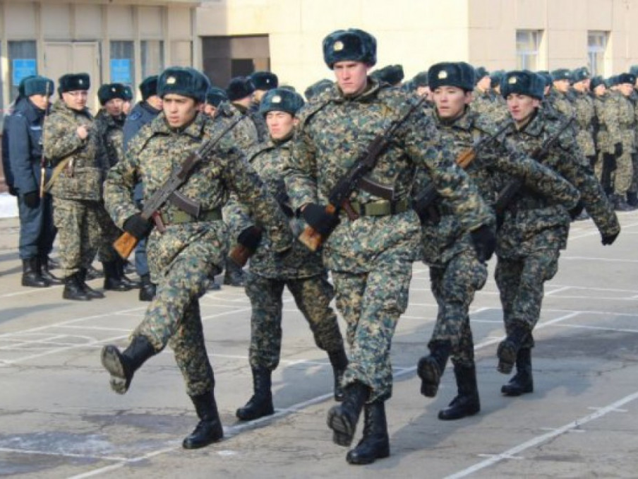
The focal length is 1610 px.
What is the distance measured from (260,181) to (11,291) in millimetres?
7216

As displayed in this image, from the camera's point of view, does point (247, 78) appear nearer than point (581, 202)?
No

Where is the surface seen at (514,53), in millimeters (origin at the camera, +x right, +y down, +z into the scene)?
(3929, -3744, 32485)

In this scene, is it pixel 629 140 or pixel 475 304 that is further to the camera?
pixel 629 140

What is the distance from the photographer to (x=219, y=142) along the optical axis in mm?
8549

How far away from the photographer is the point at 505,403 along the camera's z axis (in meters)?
9.71

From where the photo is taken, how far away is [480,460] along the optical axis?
8.18 metres

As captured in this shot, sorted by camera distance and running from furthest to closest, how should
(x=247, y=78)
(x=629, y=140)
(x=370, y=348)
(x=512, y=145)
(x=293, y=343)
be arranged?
(x=629, y=140)
(x=247, y=78)
(x=293, y=343)
(x=512, y=145)
(x=370, y=348)

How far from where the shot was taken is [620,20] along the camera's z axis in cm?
3729

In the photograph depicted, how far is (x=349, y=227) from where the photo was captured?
829 cm

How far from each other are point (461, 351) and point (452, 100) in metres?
1.46

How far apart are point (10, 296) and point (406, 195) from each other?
24.8 ft

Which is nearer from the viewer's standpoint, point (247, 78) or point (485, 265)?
point (485, 265)

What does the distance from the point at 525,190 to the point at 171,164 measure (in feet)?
7.91

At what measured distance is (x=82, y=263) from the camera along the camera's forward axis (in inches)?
582

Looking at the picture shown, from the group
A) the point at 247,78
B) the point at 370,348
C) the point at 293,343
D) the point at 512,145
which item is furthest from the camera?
the point at 247,78

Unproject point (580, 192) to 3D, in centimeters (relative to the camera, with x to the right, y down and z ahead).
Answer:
(164, -29, 1013)

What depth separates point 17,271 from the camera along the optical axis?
17013 millimetres

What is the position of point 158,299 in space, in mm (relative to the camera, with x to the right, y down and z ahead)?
(-820, 308, 8245)

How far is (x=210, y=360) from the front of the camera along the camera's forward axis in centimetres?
1144

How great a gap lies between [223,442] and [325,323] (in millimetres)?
1103

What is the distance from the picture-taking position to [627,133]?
23717mm

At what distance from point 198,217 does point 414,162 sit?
1172mm
